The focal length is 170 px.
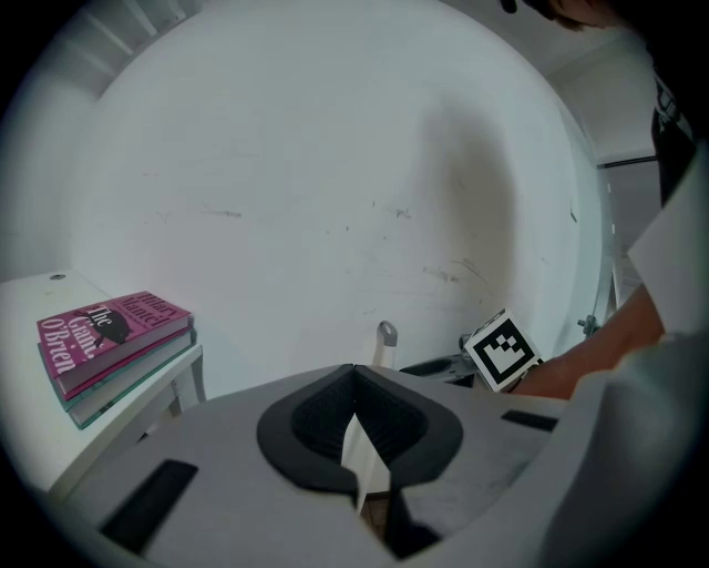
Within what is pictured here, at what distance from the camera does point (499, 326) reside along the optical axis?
153mm

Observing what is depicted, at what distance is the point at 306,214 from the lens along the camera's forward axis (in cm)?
24.4

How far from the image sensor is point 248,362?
270mm

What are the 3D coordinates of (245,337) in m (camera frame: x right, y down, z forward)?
(-0.197, 0.096, 0.262)

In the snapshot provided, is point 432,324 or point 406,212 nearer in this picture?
point 406,212

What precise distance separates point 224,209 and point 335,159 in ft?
0.658

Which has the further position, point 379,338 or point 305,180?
point 379,338

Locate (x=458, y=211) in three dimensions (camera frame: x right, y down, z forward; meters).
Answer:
(0.195, -0.138, 0.274)

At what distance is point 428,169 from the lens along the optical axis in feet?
0.835

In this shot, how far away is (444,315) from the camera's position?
303mm

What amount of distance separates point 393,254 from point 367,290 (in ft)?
0.242

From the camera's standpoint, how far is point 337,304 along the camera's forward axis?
0.273m

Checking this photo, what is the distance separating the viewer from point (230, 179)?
0.215m

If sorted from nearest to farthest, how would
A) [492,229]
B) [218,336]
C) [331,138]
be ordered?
[331,138], [218,336], [492,229]

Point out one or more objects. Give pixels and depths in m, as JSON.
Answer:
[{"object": "broom", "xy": [386, 332], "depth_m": 0.292}]

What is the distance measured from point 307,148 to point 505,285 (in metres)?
0.498

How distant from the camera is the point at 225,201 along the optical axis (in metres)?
0.221

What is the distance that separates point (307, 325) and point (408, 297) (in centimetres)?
18.0
